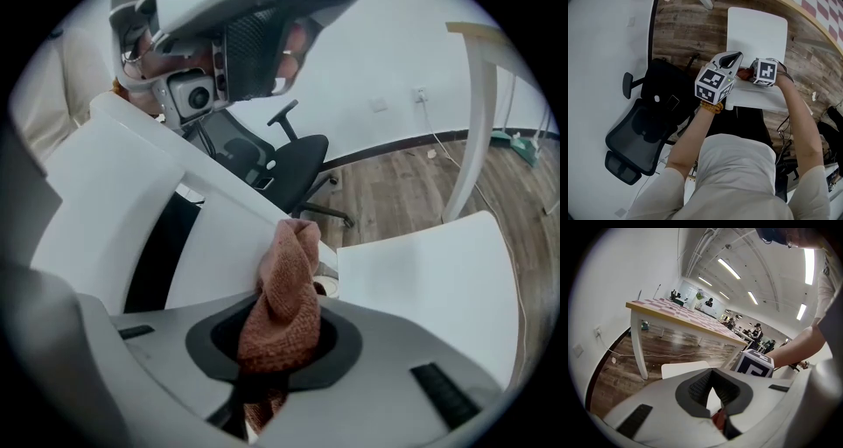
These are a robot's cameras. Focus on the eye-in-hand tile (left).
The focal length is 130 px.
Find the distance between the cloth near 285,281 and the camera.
That's 0.085 m.
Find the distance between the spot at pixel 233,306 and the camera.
That's 0.075 m.
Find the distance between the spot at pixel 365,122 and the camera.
That's 0.649 m.
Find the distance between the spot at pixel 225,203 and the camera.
That's 0.115 m.
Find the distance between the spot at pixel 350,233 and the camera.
That's 0.742 m.
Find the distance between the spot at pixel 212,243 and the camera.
That's 0.098 m.
